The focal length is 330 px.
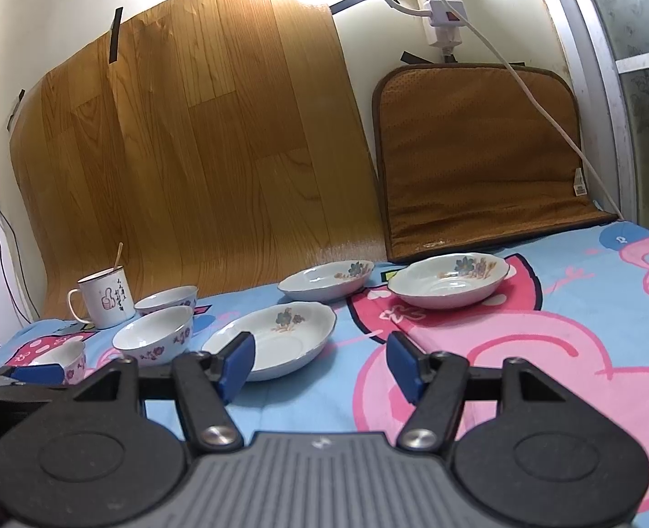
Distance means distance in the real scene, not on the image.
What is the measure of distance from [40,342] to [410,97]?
2.442 feet

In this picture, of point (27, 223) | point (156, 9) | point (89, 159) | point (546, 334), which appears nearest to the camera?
point (546, 334)

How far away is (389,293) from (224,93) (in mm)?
398

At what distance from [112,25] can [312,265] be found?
61.7 cm

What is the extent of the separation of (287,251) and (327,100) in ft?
0.806

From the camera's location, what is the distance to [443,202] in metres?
0.487

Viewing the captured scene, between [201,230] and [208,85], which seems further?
[201,230]

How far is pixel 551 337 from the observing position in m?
0.190

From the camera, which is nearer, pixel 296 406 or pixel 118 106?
pixel 296 406

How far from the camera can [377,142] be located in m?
0.481

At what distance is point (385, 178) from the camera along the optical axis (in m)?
0.496

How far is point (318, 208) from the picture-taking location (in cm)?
52.9

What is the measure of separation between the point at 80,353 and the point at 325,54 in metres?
0.515

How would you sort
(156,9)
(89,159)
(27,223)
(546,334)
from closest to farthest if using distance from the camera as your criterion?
(546,334), (156,9), (89,159), (27,223)

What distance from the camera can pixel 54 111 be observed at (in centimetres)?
48.3

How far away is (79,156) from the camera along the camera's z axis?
0.519 meters

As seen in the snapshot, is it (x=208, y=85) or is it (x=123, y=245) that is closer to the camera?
(x=208, y=85)

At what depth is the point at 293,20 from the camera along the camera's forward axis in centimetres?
43.2

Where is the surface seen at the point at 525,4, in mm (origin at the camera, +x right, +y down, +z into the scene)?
(363, -461, 391)

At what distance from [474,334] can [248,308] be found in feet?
0.893

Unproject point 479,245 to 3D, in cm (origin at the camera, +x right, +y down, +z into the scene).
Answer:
(19.4, -2.3, 39.7)

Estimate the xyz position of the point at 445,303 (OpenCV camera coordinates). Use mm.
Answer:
(98, 32, 261)

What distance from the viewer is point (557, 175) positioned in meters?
0.460
